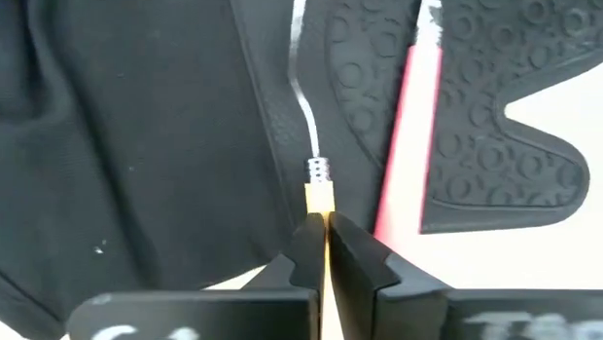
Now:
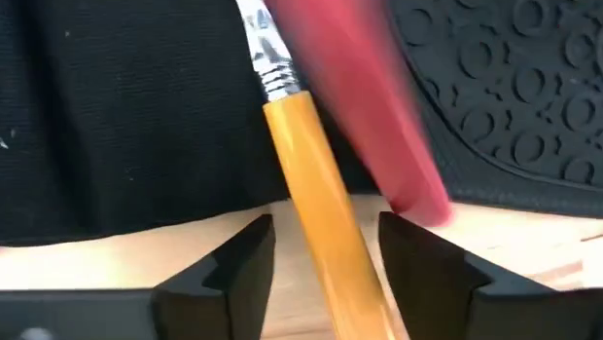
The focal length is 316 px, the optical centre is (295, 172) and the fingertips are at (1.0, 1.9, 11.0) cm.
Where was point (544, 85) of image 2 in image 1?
[460, 144]
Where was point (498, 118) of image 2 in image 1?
[431, 172]
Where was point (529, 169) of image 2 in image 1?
[464, 202]
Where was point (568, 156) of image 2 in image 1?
[490, 189]
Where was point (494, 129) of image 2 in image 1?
[430, 180]
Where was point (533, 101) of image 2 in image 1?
[455, 156]
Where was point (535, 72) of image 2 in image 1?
[453, 136]
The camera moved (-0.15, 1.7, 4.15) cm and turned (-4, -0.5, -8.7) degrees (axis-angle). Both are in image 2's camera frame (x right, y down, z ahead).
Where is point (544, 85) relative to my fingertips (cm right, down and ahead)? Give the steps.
Match in image 1: (460, 144)
Lens distortion: small
Without the rotation = (460, 144) rotated by (4, 0.5, 8.7) degrees = (469, 147)
Parallax in x = 469 - 544 = -75 px
Pixels from centre = 469 - 295 = 174 px
Depth = (focal length · move right - pixels from centre · move ahead) / parallax = (316 · (-0.15) - 174 · 4.15) / (-75) = (-47.4 - 722.1) / (-75) = -769.5 / (-75) = 10.3 cm
Right of the camera = (x - centre x) · depth / focal length = (544 - 295) · 10.3 / 316 = 8.1 cm
Down from the camera = (y - centre y) · depth / focal length = (85 - 172) · 10.3 / 316 = -2.8 cm
From the fingertips = (right, down, depth) - fingertips = (8.1, -2.8, 10.3) - (1.0, 1.9, 11.0) = (7.1, -4.7, -0.7) cm
Would the fingertips close on that exact spot? no
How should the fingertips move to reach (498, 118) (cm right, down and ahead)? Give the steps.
Match in image 1: (431, 172)
Lens distortion: small
Without the rotation = (431, 172) rotated by (4, 0.5, 8.7) degrees = (434, 171)
Parallax in x = 434 - 498 = -64 px
Pixels from centre = 434 - 295 = 139 px
Depth = (focal length · move right - pixels from centre · move ahead) / parallax = (316 · (-0.15) - 139 · 4.15) / (-64) = (-47.4 - 576.85) / (-64) = -624.25 / (-64) = 9.8 cm
Right of the camera = (x - centre x) · depth / focal length = (498 - 295) · 9.8 / 316 = 6.3 cm
Down from the camera = (y - centre y) · depth / focal length = (118 - 172) · 9.8 / 316 = -1.7 cm
From the fingertips = (right, down, depth) - fingertips = (6.3, -1.7, 9.8) - (1.0, 1.9, 11.0) = (5.3, -3.6, -1.2) cm
Would the fingertips close on that exact spot? no
